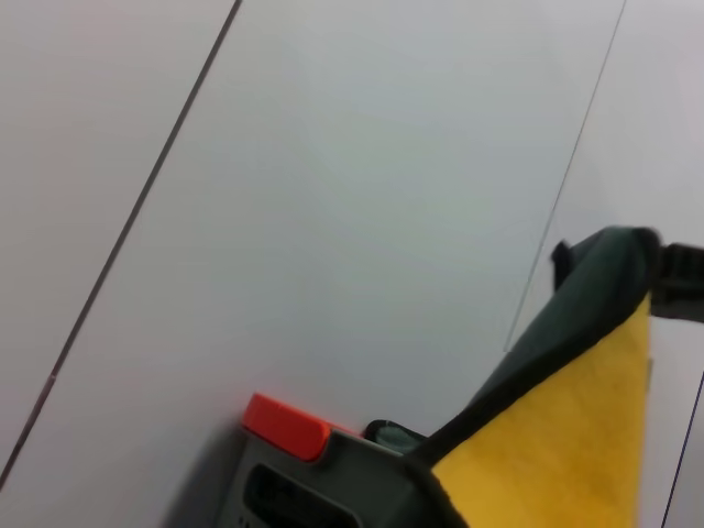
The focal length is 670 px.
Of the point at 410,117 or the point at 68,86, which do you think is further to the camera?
the point at 410,117

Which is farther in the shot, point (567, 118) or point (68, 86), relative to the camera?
point (567, 118)

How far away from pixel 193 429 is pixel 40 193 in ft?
0.613

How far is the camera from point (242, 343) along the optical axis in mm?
485

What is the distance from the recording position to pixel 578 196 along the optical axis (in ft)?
2.177

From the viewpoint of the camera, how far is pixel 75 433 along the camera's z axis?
0.428 m

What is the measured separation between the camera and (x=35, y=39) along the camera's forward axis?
1.322ft

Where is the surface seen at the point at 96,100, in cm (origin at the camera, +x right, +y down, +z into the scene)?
(-15.5, -10.4, 42.3)

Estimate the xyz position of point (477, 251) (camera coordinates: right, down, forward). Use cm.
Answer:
(11.9, -1.4, 59.9)

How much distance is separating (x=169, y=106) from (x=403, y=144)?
0.193m

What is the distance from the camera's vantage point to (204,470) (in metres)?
0.475

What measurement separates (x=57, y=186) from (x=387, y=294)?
26.1 cm

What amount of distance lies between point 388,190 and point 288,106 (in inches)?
4.26

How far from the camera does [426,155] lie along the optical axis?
562 millimetres

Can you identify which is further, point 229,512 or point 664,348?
point 664,348

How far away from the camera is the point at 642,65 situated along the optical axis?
70.6cm

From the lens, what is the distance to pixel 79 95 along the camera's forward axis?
418mm

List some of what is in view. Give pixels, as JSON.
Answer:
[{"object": "towel", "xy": [561, 440]}]
